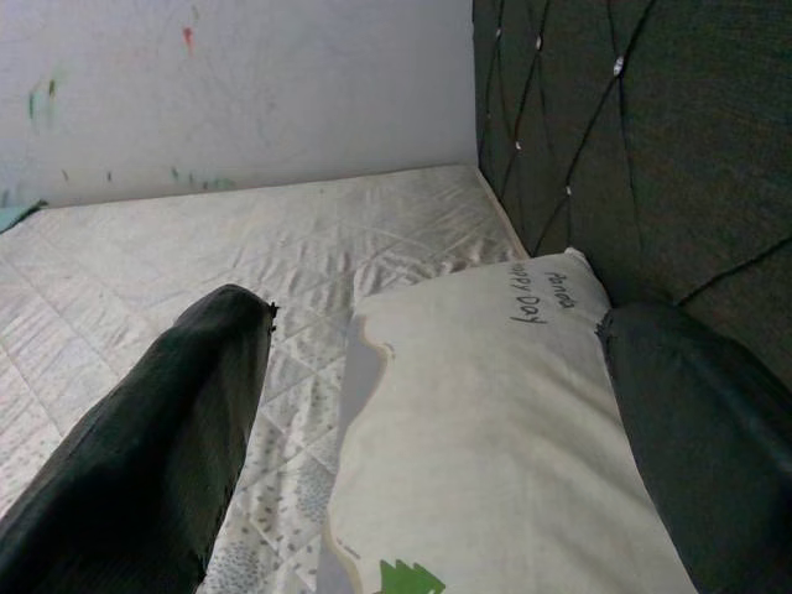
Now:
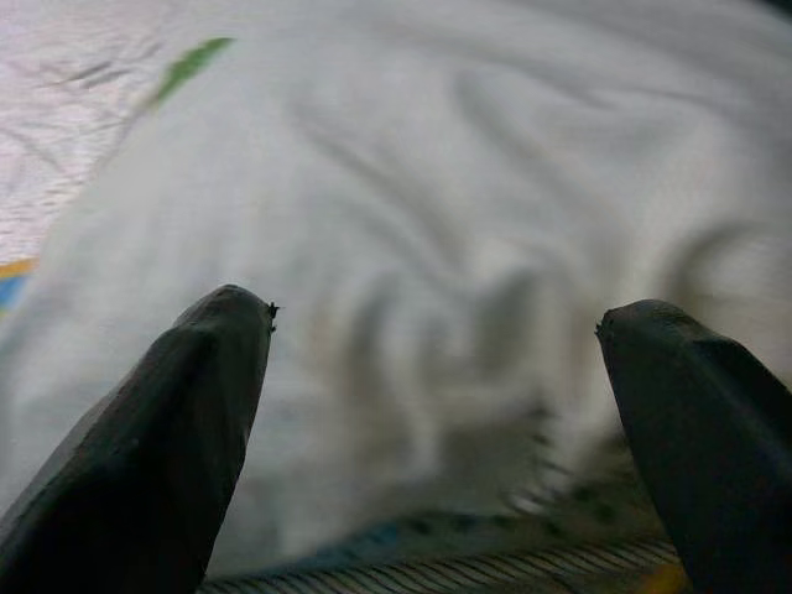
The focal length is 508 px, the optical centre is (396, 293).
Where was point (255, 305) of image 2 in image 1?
on the gripper
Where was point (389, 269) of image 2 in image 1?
out of view
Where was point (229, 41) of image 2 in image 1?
[442, 589]
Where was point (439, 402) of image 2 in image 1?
out of view
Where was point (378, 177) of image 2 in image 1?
out of view
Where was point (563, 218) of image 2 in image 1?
out of view
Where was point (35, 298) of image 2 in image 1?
out of view
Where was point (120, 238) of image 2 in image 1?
out of view
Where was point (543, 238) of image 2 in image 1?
out of view
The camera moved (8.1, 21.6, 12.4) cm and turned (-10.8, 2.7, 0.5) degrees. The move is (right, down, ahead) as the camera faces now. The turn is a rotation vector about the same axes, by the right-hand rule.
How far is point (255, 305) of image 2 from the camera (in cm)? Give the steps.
Match in image 1: it moves with the camera, so can't triangulate
Depth by eye ~ 9.6 cm
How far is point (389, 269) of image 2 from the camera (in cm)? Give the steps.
Match in image 1: out of view, so can't triangulate
Depth by eye ~ 12.7 cm
